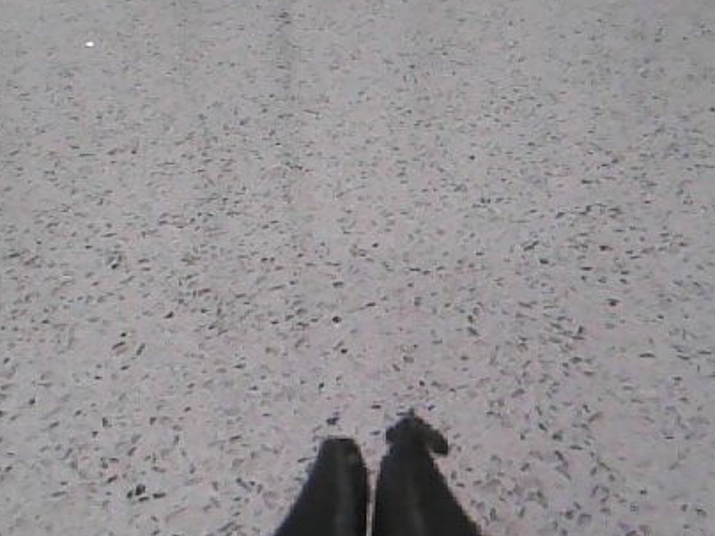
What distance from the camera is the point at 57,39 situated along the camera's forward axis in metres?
0.359

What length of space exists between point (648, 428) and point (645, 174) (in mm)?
103

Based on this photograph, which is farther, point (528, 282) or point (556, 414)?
point (528, 282)

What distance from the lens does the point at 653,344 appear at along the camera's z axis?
196 millimetres

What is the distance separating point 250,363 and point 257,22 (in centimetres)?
21.4

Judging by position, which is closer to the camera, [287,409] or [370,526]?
[370,526]

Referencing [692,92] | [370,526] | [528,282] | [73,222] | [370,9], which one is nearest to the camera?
[370,526]

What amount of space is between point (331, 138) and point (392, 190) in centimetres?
3.8

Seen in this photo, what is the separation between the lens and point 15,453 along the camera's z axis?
17.8cm

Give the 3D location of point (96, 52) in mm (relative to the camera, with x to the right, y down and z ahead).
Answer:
(-103, -85, 347)

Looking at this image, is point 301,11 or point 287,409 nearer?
point 287,409

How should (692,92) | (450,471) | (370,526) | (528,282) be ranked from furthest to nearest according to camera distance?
(692,92) → (528,282) → (450,471) → (370,526)

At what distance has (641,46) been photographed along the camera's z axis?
1.090 feet

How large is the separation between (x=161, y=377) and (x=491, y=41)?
0.210 meters

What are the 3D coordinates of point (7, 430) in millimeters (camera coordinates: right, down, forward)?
(-72, 34, 183)

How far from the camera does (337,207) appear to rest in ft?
0.811

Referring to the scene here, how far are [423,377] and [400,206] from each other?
70mm

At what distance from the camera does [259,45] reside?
347mm

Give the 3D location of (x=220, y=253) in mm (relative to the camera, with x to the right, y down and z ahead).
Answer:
(-36, -4, 231)

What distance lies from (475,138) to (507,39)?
0.278ft

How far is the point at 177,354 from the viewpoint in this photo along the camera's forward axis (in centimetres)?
20.0

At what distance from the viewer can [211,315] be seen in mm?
211

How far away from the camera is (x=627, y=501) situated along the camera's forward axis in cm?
16.2
